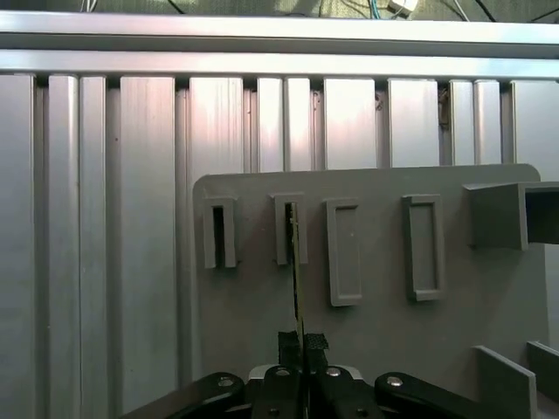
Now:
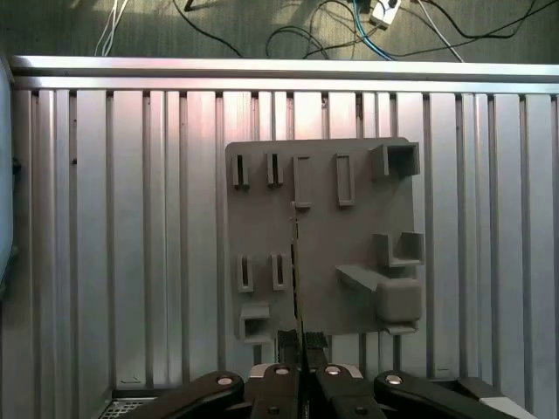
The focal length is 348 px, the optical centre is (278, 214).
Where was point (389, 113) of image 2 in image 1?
[499, 118]
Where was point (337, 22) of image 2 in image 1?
[350, 8]
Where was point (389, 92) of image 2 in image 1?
[500, 80]
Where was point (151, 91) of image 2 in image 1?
[51, 75]
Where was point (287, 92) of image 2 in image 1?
[312, 78]
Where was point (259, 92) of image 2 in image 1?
[259, 78]
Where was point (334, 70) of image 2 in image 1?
[401, 39]
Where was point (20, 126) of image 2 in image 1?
out of view
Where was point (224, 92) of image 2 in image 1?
[193, 78]
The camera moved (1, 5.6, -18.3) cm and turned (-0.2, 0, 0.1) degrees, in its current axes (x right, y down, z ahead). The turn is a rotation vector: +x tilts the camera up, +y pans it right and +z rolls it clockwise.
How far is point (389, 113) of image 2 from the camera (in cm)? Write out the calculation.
Same point in image 1: (499, 118)
Lens distortion: small
Without the rotation = (499, 118) rotated by (0.2, 0, -0.1) degrees = (499, 116)
Disparity in x = 499 - 389 = 110 px
Pixels from centre = 499 - 278 = 221 px
Depth = (focal length * move right - pixels from centre * move ahead) / disparity = (348 * 1 - 221 * (-18.3)) / 110 = (348 - (-4044.3)) / 110 = 4392.3 / 110 = 39.9 cm
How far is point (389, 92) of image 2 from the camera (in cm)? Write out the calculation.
Same point in image 1: (500, 80)
Lens distortion: small
Without the rotation = (500, 80) rotated by (0.2, 0, -0.1) degrees = (500, 78)
Disparity in x = 500 - 389 = 111 px
Pixels from centre = 500 - 278 = 222 px
Depth = (focal length * move right - pixels from centre * move ahead) / disparity = (348 * 1 - 222 * (-18.3)) / 111 = (348 - (-4062.6)) / 111 = 4410.6 / 111 = 39.7 cm
